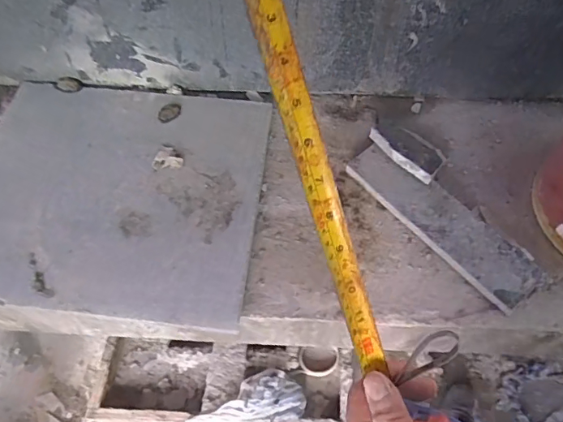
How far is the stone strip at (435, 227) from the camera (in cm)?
73.7
